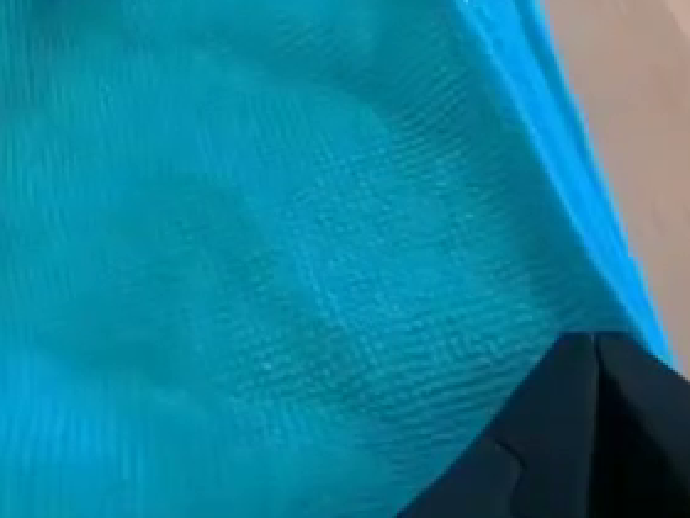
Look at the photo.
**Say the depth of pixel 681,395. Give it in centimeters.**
7.9

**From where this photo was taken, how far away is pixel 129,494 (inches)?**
4.9

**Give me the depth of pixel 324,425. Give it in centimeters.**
12.2

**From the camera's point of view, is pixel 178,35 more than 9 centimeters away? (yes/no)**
yes

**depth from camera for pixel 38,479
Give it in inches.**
5.1

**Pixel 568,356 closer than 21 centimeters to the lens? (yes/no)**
yes

